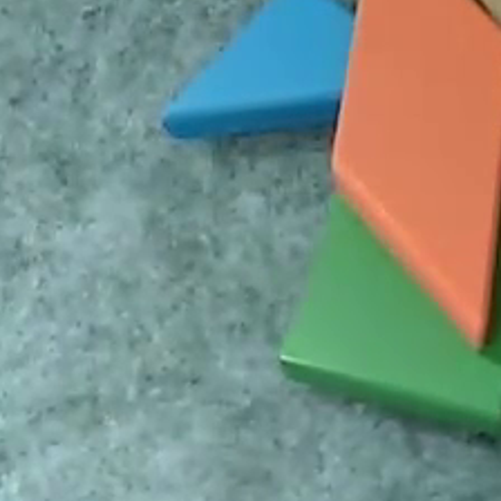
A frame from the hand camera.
- If the arm is centered on the orange parallelogram and needs to be centered on the light blue triangle, does it move right or left in the camera view?
- left
- A cursor meant for the light blue triangle was placed on the orange parallelogram by mistake. Which direction, as seen in this photo, corrects it: right or left?
- left
